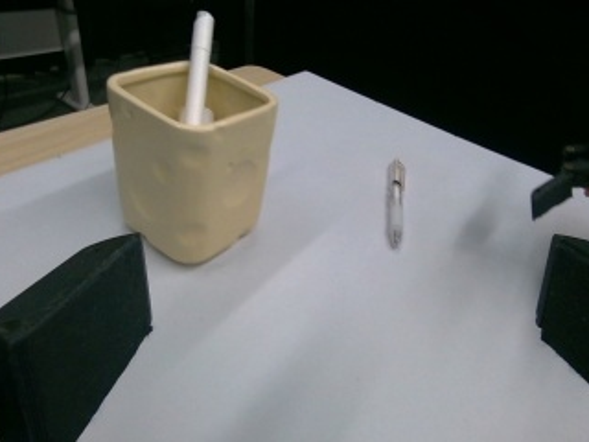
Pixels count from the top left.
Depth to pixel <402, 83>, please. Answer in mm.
I'd say 1288 millimetres.
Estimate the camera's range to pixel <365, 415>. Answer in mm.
It's roughly 221 millimetres from the lens.
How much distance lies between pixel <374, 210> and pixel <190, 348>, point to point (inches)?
roughly 8.4 inches
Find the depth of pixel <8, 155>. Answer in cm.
The depth is 37.1 centimetres.
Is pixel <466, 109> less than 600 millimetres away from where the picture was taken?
nope
